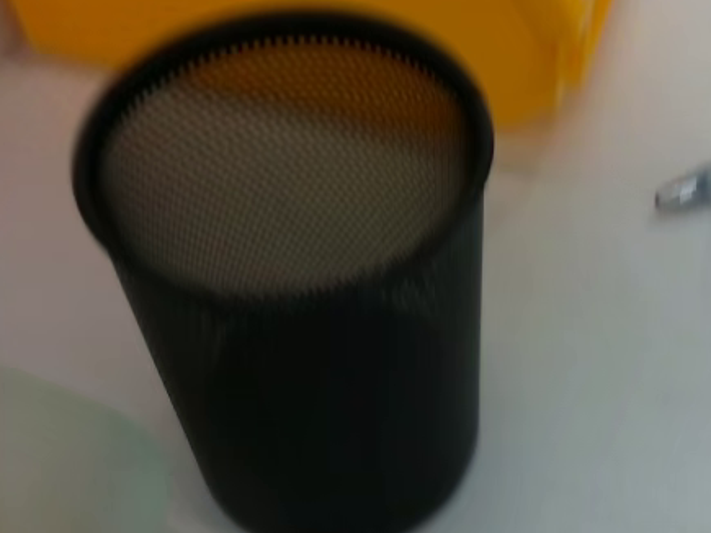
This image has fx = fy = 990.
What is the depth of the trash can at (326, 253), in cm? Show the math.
True size ≈ 12.6 cm
Endpoints: (221, 25), (442, 501)
Apparent size = sqrt((442 - 221)^2 + (501 - 25)^2) = 525 px
Depth = focal length * true size / apparent size = 990 * 12.6 / 525 = 23.8 cm
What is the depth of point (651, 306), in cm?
29.9
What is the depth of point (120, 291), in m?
0.307
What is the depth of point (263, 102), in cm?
22.8
